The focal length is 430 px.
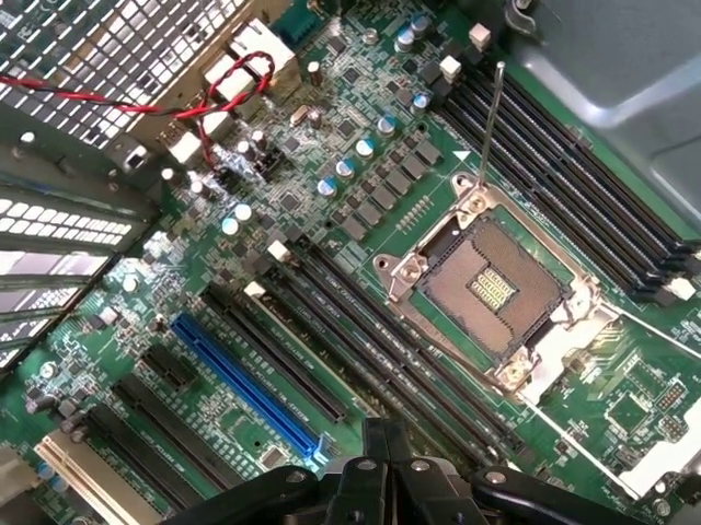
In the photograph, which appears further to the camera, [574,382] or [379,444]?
[574,382]

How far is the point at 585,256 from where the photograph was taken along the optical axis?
8.37 inches

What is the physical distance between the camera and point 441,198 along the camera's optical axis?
21.3 centimetres

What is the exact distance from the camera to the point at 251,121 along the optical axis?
0.700 ft

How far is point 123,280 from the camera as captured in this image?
0.698ft

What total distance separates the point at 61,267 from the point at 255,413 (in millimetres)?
109

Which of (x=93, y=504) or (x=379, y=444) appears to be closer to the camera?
(x=379, y=444)

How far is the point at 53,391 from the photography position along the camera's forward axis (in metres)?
0.211

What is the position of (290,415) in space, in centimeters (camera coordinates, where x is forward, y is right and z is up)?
(20.8, -2.8, -7.2)

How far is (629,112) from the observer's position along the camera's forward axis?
0.622 feet

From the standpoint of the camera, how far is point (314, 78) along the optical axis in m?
0.206

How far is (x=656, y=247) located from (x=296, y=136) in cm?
18.5

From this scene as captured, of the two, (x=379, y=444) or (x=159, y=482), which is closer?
(x=379, y=444)

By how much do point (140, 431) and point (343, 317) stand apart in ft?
0.378

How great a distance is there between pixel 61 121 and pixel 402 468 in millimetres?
157

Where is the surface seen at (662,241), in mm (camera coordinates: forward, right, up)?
(209, 153, 13)

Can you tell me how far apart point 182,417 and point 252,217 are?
0.105 m

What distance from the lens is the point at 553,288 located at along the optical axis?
0.690ft

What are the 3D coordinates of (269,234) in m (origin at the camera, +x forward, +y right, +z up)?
(0.213, -0.039, 0.016)

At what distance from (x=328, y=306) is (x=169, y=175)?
9.7 centimetres

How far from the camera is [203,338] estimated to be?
202 mm
